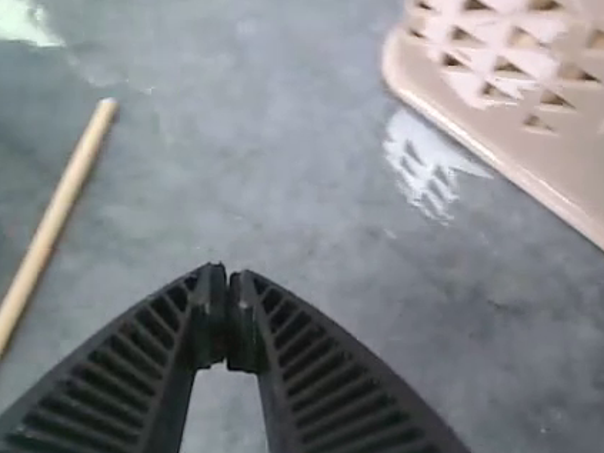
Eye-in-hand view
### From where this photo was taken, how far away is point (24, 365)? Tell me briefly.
Estimated at 20.9 centimeters.

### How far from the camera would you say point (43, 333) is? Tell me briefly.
21.1 centimeters.

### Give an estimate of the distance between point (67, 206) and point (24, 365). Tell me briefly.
They're about 5.3 centimeters apart.

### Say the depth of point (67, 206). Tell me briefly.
Its depth is about 22.0 centimeters.

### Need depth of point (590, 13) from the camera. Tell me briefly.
It's 14.3 centimeters away.

